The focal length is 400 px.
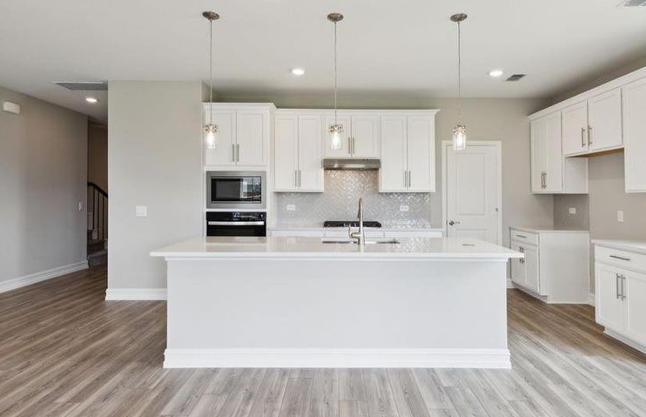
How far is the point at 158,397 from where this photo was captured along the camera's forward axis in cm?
261

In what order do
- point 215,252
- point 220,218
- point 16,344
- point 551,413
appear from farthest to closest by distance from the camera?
point 220,218 → point 16,344 → point 215,252 → point 551,413

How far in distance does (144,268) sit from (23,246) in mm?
2330

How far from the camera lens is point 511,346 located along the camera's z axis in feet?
11.2

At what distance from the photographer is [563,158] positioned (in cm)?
481

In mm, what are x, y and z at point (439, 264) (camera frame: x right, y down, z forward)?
(893, 426, 3008)

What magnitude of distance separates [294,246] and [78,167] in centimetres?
585

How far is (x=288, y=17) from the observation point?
330 centimetres

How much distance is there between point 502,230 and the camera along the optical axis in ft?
18.3

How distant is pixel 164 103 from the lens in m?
5.06

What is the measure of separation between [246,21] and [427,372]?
316 cm

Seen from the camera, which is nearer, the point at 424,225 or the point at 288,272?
the point at 288,272

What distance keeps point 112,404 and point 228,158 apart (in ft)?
10.4

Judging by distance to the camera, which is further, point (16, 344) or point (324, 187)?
point (324, 187)

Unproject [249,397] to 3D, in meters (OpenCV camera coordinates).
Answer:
(-0.47, 1.22, 2.59)

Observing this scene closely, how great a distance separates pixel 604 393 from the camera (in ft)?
8.35

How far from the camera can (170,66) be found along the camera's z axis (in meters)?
4.51

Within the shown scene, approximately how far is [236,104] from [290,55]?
1.23 meters

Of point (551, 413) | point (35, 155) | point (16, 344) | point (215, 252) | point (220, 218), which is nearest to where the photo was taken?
point (551, 413)

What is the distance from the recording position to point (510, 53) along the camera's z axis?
4.00 m

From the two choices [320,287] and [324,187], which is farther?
[324,187]

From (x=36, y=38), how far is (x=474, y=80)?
4.70 meters

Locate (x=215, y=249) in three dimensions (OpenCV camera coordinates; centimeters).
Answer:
(-80, 31, 300)
